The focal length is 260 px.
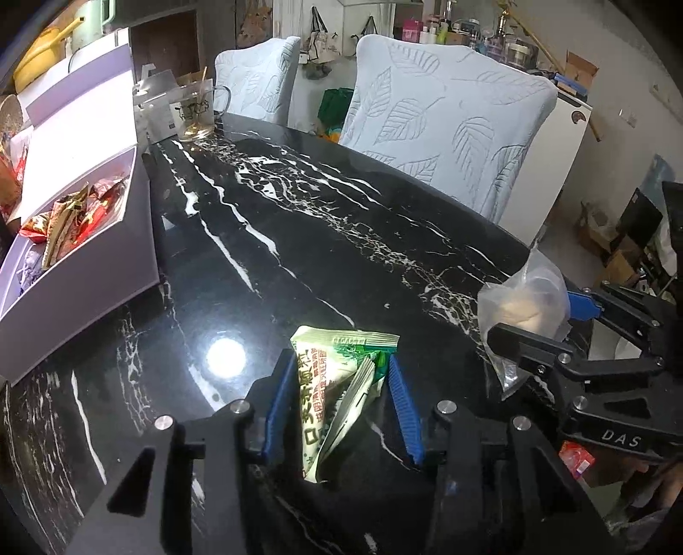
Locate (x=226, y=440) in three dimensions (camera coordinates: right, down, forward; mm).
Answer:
(-32, 43, 60)

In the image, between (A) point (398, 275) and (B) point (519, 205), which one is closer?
(A) point (398, 275)

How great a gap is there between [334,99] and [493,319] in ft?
6.822

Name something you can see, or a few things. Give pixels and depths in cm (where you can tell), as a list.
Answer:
- black marble table (298, 239): 18.5 cm
- open lilac box (80, 252)
- glass mug (196, 111)

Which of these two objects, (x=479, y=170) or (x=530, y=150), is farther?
(x=530, y=150)

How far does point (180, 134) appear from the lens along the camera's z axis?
33.8 cm

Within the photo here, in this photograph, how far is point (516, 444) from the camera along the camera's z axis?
0.176ft

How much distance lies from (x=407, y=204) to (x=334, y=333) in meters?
0.154

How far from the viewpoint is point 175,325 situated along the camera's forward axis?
0.137 meters

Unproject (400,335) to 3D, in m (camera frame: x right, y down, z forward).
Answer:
(0.033, 0.025, 0.140)

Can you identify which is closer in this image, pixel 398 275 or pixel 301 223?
pixel 398 275

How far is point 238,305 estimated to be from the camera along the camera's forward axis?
14.8 centimetres

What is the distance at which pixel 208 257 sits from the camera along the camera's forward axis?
0.172 m

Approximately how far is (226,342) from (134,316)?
7.8 centimetres

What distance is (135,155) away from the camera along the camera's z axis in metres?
0.192

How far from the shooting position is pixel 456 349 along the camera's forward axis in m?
0.135

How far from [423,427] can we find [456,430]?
0.011m

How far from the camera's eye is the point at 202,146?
33.0 centimetres
